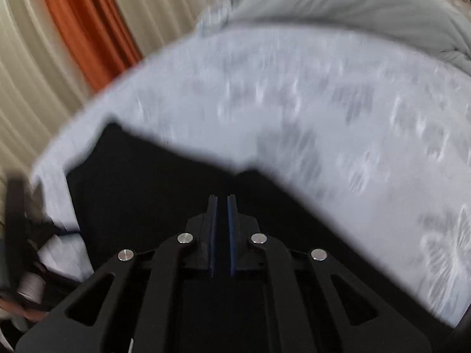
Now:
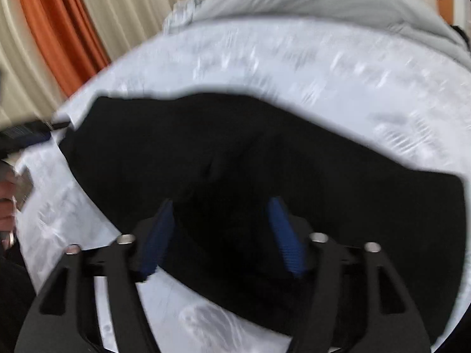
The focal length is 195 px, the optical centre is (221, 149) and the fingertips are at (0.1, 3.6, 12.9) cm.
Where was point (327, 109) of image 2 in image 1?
[377, 207]
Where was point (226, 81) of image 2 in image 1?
[260, 127]
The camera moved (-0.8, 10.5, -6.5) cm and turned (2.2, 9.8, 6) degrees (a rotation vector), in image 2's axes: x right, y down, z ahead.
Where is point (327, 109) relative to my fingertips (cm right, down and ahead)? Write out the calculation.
Same point in image 1: (377, 207)
Lens distortion: too large to triangulate
Depth by eye ~ 23.8 cm
Right of the camera ~ 14.8 cm
Down from the camera ~ -5.6 cm
From the fingertips = (right, down, depth) - fingertips = (14.8, -5.6, 23.8) - (0.1, 3.6, 12.9) = (14.7, -9.2, 10.9) cm
Would closing now pinch that exact spot? no
